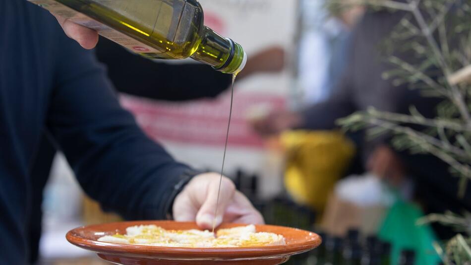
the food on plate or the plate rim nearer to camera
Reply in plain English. The plate rim is closer to the camera.
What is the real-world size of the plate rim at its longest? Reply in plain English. Approximately 22.2 centimeters.
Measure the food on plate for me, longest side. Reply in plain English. Roughly 18.7 centimeters at its longest.
